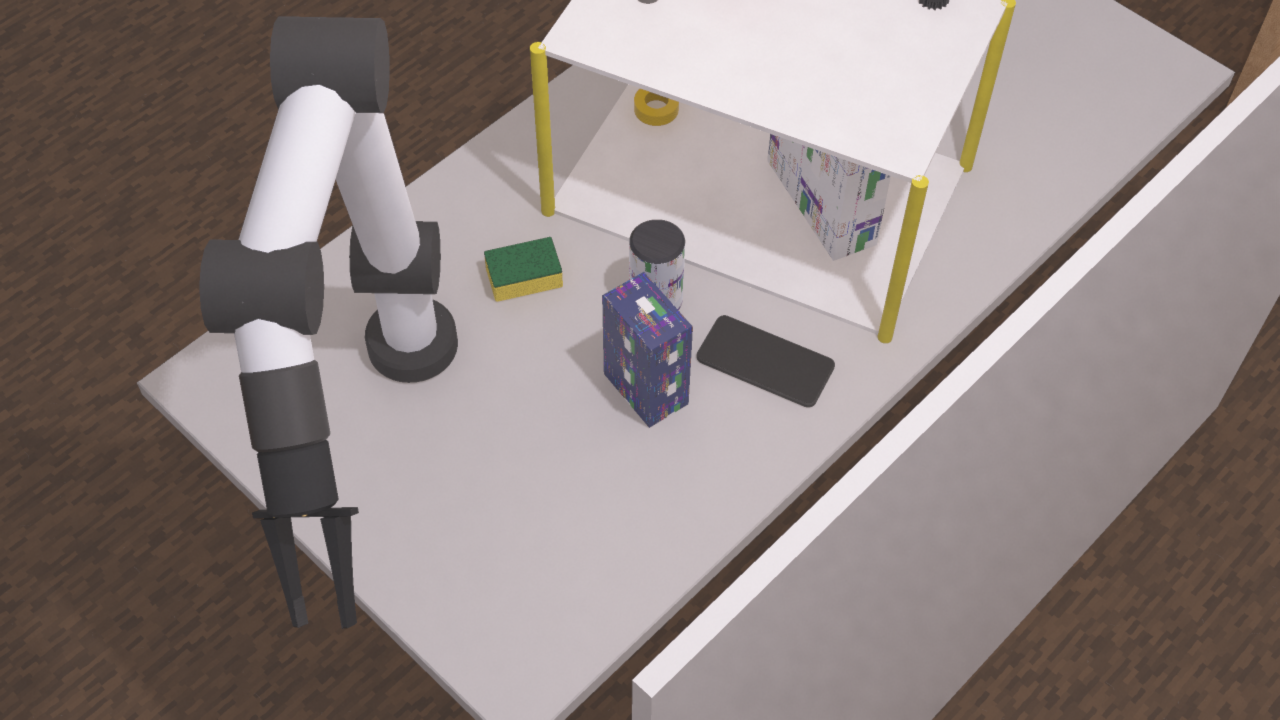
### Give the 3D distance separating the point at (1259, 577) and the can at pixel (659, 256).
1.22 metres or so.

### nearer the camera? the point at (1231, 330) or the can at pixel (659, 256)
The can at pixel (659, 256) is closer to the camera.

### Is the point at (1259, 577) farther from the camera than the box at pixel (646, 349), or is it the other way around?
My answer is the point at (1259, 577).

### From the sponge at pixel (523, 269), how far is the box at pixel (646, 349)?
The distance is about 0.28 metres.

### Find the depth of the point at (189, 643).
Roughly 2.47 metres from the viewpoint.

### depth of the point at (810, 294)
Depth: 2.02 metres.

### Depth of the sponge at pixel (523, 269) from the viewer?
Roughly 2.00 metres.

